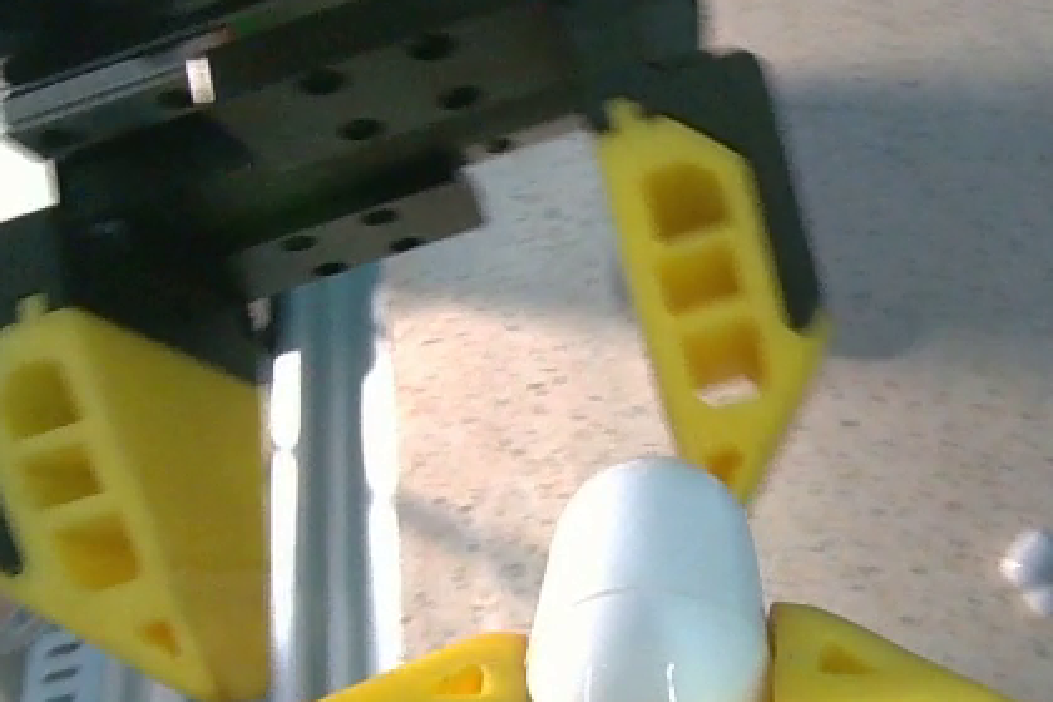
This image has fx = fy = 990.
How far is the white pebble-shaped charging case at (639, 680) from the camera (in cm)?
7.8
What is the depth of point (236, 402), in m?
0.164
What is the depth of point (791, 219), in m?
0.133
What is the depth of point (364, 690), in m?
0.077
